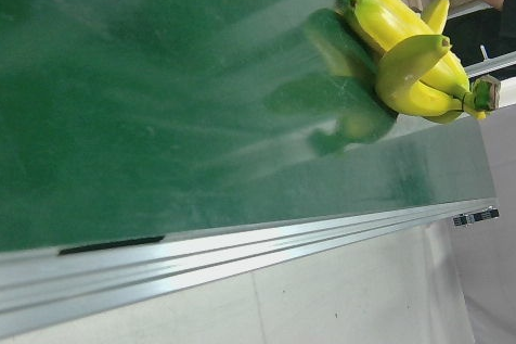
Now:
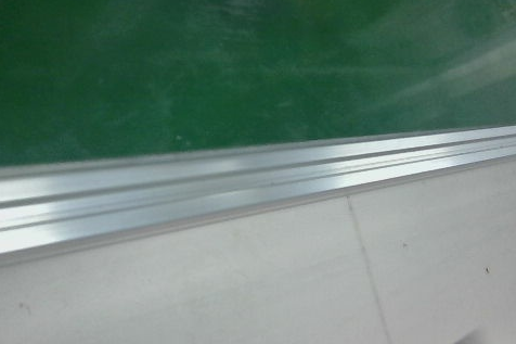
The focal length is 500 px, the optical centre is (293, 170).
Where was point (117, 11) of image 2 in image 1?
[238, 131]
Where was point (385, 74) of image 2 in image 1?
[340, 173]
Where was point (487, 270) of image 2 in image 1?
[336, 315]
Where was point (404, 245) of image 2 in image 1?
[283, 291]
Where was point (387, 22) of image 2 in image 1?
[340, 136]
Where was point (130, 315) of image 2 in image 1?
[90, 343]
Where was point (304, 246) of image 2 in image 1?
[216, 289]
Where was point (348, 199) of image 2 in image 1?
hidden
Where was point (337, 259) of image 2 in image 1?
[238, 301]
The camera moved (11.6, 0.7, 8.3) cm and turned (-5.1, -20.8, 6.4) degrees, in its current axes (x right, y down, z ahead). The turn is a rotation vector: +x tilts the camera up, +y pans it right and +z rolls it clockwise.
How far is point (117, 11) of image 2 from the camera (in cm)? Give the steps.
Same point in image 1: (238, 131)
Lens distortion: small
Without the rotation = (238, 131) rotated by (5.1, 20.8, -6.4) degrees = (416, 80)
Shift in x = 416 - 117 = 299 px
Pixels from centre = 416 - 293 = 123 px
Depth = (focal length * move right - pixels from centre * move ahead) / shift = (500 * 11.6 - 123 * 8.3) / 299 = (5800 - 1020.9) / 299 = 4779.1 / 299 = 16.0 cm
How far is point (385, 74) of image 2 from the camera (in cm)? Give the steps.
Same point in image 1: (340, 173)
Lens distortion: small
Without the rotation = (340, 173) rotated by (5.1, 20.8, -6.4) degrees = (536, 109)
Shift in x = 536 - 385 = 151 px
Pixels from centre = 536 - 293 = 243 px
Depth = (focal length * move right - pixels from centre * move ahead) / shift = (500 * 11.6 - 243 * 8.3) / 151 = (5800 - 2016.9) / 151 = 3783.1 / 151 = 25.1 cm
